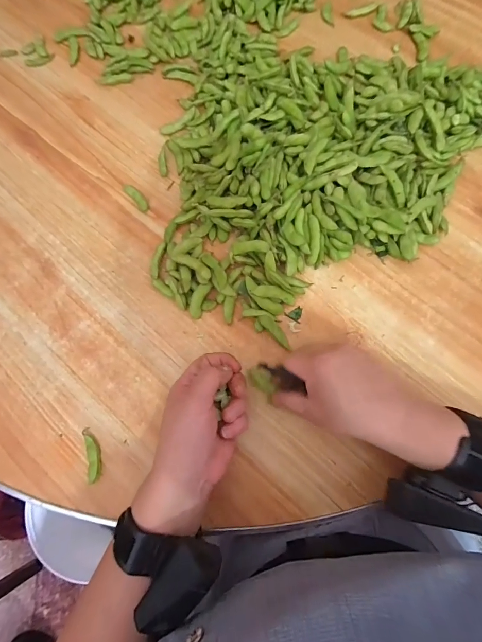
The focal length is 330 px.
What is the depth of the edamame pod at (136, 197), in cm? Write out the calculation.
Edge pixels: (125, 185), (147, 212)
True size: about 4.4 cm
Size in the image = sqrt((147 - 125)^2 + (212 - 185)^2) = 35 px
Distance = focal length * true size / size in the image = 330 * 4.4 / 35 = 41.5 cm
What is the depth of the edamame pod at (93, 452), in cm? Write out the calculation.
Edge pixels: (88, 428), (94, 483)
True size: about 5.6 cm
Size in the image = sqrt((94 - 88)^2 + (483 - 428)^2) = 55 px
Distance = focal length * true size / size in the image = 330 * 5.6 / 55 = 33.6 cm
